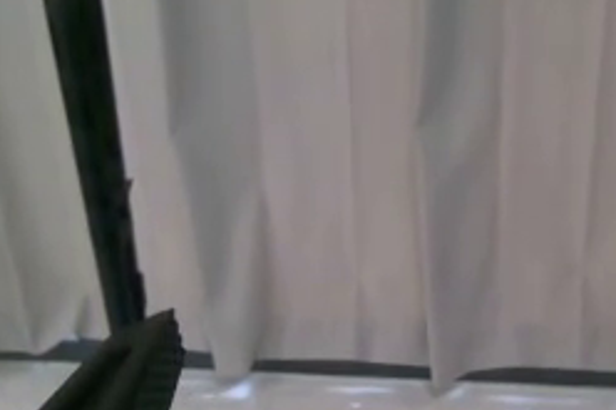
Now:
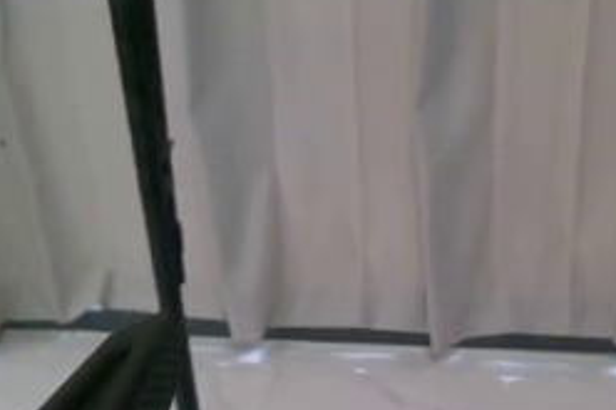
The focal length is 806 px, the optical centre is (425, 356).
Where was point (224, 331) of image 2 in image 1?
[208, 364]
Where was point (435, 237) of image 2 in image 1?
[436, 264]
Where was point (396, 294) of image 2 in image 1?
[393, 324]
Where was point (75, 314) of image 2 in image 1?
[49, 344]
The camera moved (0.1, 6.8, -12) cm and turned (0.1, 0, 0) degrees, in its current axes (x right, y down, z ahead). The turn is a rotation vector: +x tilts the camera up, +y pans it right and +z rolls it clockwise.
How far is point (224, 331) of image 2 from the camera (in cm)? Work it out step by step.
Match in image 1: (208, 364)
Lens distortion: small
Corrected for the turn = (208, 364) rotated by (-0.1, 0, 0) degrees = (208, 365)
Disparity in y = 365 - 331 = 34 px
Pixels from centre = 365 - 356 = 9 px
Depth = (focal length * move down - pixels from centre * move ahead) / disparity = (806 * 6.8 - 9 * (-12)) / 34 = (5480.8 - (-108)) / 34 = 5588.8 / 34 = 164.4 cm
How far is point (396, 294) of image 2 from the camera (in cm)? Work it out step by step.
Match in image 1: (393, 324)
Lens distortion: small
Corrected for the turn = (393, 324) rotated by (-0.1, 0, 0) degrees = (393, 325)
Disparity in y = 325 - 294 = 31 px
Pixels from centre = 325 - 356 = -31 px
Depth = (focal length * move down - pixels from centre * move ahead) / disparity = (806 * 6.8 - (-31) * (-12)) / 31 = (5480.8 - 372) / 31 = 5108.8 / 31 = 164.8 cm
